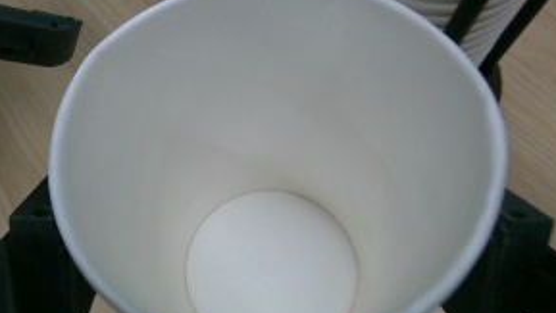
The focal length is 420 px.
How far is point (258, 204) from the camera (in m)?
0.135
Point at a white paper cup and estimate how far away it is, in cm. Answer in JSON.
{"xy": [278, 154], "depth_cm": 11.7}
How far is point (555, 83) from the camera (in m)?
0.203
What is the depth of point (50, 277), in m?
0.069
